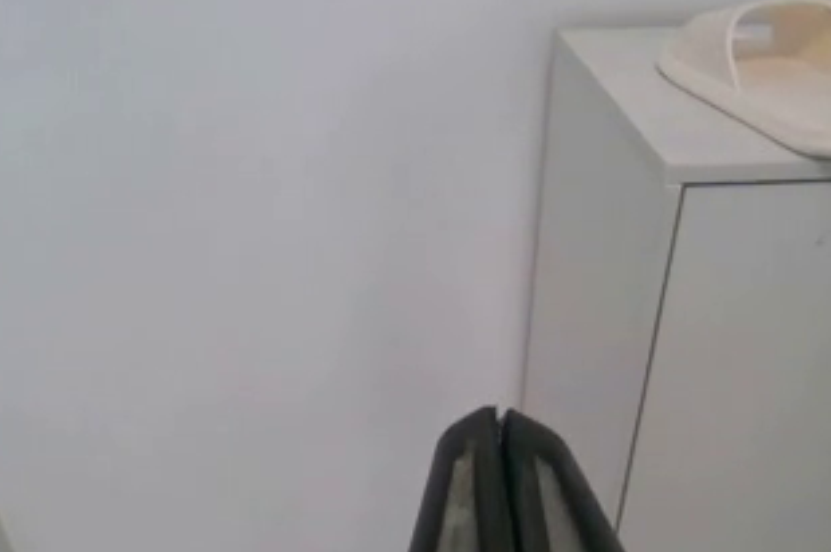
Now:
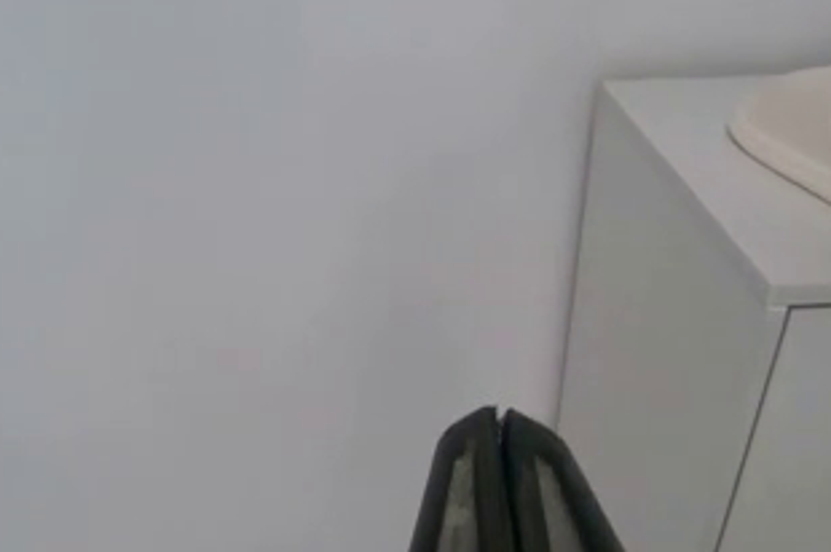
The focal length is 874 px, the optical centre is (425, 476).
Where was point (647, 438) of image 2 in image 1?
[593, 326]
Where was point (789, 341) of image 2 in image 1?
[685, 219]
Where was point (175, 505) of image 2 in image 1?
[191, 416]
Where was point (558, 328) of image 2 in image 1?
[527, 254]
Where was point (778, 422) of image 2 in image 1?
[682, 283]
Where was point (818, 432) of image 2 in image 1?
[716, 294]
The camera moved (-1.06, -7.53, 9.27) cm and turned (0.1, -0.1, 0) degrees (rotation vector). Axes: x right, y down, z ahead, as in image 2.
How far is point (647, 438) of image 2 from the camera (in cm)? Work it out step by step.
Same point in image 1: (593, 326)
Lens distortion: small
With the camera's turn undone = (593, 326) rotated by (-0.1, 0.1, 0) degrees = (595, 328)
Parallax in y = 328 − 438 = -110 px
Pixels from centre = 328 − 476 = -148 px
Depth = (focal length × move down − pixels from centre × move ahead) ÷ parallax = (874 × (-7.53) − (-148) × 9.27) ÷ (-110) = (-6581.22 − (-1371.96)) ÷ (-110) = -5209.26 ÷ (-110) = 47.4 cm
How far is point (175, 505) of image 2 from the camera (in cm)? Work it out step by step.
Same point in image 1: (191, 416)
Lens distortion: small
With the camera's turn undone = (191, 416) rotated by (-0.1, 0.1, 0) degrees = (193, 418)
Parallax in y = 418 − 505 = -87 px
Pixels from centre = 418 − 476 = -58 px
Depth = (focal length × move down − pixels from centre × move ahead) ÷ parallax = (874 × (-7.53) − (-58) × 9.27) ÷ (-87) = (-6581.22 − (-537.66)) ÷ (-87) = -6043.56 ÷ (-87) = 69.5 cm
